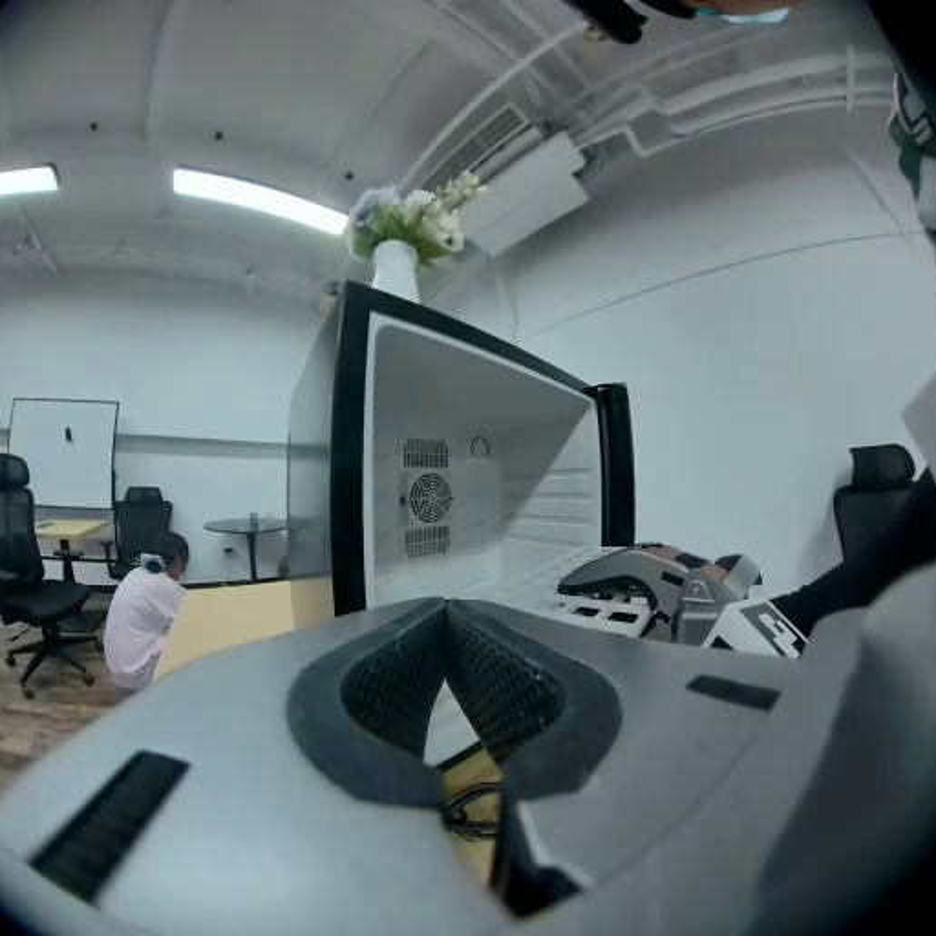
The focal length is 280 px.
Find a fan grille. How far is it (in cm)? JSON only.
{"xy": [430, 496], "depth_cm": 44.4}
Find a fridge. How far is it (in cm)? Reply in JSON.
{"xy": [450, 467], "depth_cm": 48.8}
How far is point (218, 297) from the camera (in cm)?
208.7
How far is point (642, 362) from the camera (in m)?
1.311
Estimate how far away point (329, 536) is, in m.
0.166
